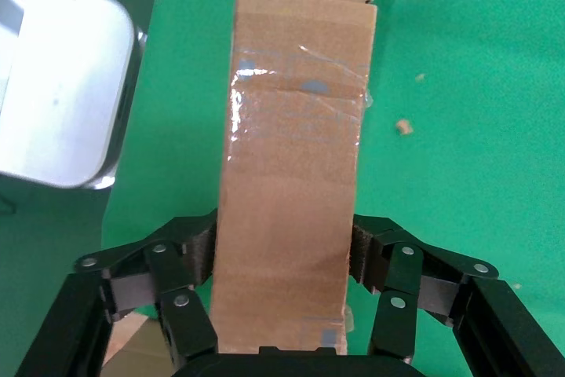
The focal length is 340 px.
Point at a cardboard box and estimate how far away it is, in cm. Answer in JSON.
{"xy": [303, 39], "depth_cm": 12.5}
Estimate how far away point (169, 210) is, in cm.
39.3
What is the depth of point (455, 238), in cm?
36.9
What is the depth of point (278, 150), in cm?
12.7
